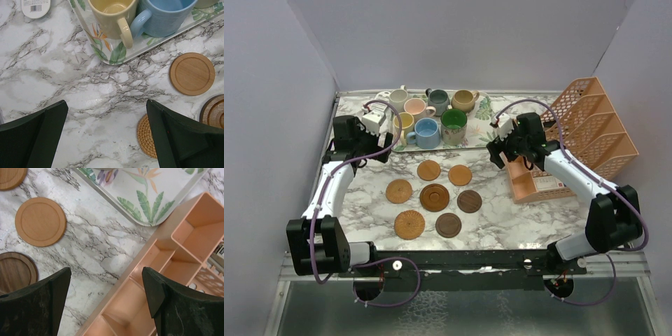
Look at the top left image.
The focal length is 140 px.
(1) From the light blue cup @ (164,16), how far is the yellow cup @ (112,17)?
Solution: about 0.084 m
(2) Which is more close to camera, pixel (218,16) or the light blue cup @ (164,16)?
Solution: the light blue cup @ (164,16)
(3) Along the viewing direction, how far away is pixel (212,26)?
Solution: about 0.289 m
(4) Estimate the distance from the camera to the yellow cup @ (112,17).
Solution: about 0.214 m
(5) How far is pixel (60,50) to pixel (59,108)?
Solution: about 0.224 m
(6) What's the depth to pixel (60,50)?
Solution: about 0.314 m
(7) In the actual world, pixel (17,39) is how far from pixel (212,26)?
Solution: about 0.441 m
(8) depth check: pixel (212,84) vs pixel (198,136), which is farther
Solution: pixel (212,84)
